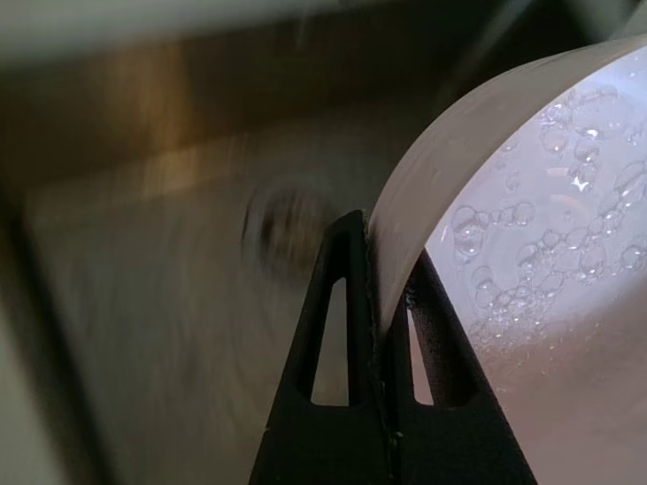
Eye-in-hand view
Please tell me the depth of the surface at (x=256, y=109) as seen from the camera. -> The depth is 0.537m.
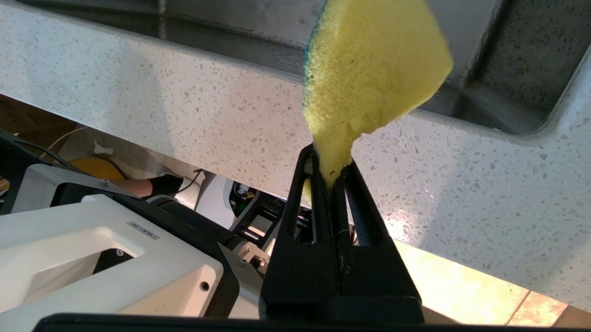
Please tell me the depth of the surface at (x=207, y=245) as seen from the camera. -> The depth is 0.378m.
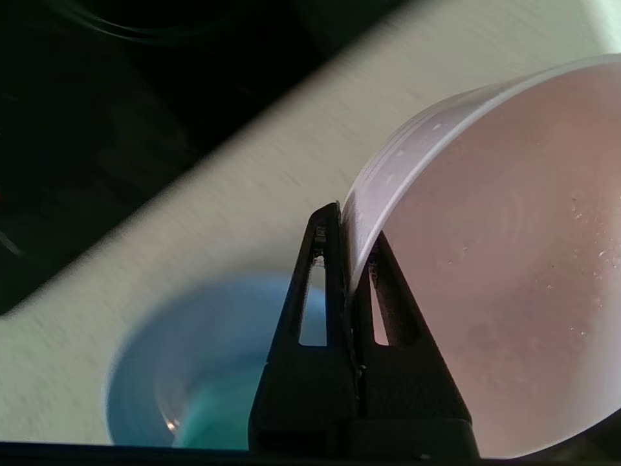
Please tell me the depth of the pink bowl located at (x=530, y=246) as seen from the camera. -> The depth is 0.189m.
